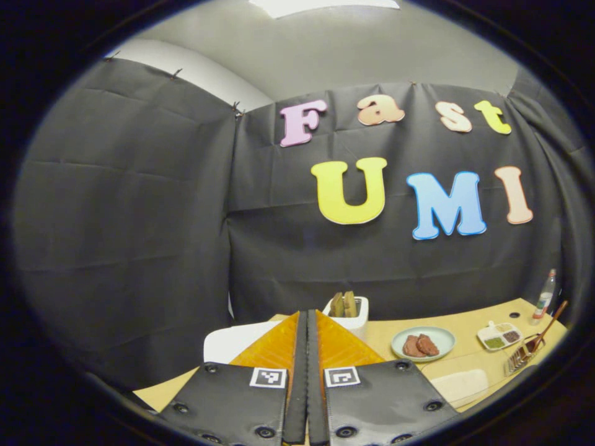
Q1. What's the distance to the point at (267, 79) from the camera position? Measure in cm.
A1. The depth is 233.6 centimetres.

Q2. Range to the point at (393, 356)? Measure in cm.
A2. About 42.1 centimetres from the camera.

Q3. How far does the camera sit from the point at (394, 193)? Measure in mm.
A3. 759 millimetres.

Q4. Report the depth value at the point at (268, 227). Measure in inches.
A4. The camera is 38.8 inches from the point at (268, 227).

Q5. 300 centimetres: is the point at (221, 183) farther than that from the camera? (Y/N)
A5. N

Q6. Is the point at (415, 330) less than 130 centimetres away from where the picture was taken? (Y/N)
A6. Y

